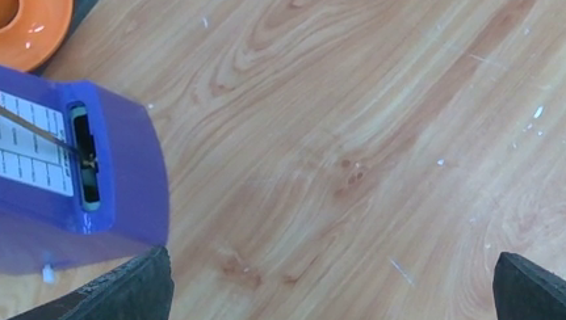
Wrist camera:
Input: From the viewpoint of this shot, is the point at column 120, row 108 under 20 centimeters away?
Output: No.
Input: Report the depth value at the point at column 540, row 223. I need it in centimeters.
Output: About 32.9 centimeters.
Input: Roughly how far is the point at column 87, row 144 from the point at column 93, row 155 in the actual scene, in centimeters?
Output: About 0.8 centimeters.
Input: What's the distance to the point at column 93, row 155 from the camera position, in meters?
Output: About 0.304 meters.
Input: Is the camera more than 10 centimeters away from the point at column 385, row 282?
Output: Yes.
